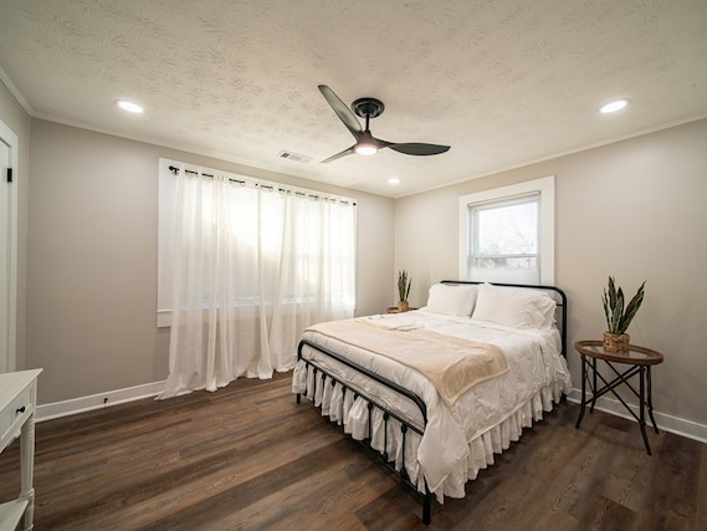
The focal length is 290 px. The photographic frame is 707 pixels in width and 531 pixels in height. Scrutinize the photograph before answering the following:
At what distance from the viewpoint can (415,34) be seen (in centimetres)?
157

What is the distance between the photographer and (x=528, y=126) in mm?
2491

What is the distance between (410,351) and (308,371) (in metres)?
1.19

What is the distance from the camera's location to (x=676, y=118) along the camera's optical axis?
2.26 meters

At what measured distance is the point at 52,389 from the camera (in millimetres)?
2733

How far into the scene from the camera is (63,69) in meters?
2.03

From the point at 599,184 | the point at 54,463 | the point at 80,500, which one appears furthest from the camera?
the point at 599,184

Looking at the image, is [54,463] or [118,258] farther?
[118,258]

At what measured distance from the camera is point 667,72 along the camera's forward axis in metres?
1.74

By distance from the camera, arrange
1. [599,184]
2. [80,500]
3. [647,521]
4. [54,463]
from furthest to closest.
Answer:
[599,184] > [54,463] > [80,500] > [647,521]

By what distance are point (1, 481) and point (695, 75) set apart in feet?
16.9

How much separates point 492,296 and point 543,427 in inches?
50.8

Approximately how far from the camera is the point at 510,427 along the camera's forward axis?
2101 millimetres

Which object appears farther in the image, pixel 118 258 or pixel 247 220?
pixel 247 220

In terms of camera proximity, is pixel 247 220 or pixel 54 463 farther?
pixel 247 220

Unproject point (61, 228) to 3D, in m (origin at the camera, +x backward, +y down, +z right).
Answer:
(-2.75, -0.33, -2.59)

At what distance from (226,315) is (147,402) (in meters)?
1.07

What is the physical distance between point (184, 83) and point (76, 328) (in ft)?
7.87

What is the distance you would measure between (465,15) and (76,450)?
3796 millimetres

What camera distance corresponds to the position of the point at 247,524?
158 centimetres

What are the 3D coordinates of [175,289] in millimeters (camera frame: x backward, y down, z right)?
(-3181, 251, -1863)

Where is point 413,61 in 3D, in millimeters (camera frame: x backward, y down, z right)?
(-1767, -1262, 378)

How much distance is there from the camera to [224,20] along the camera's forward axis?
1.56 meters
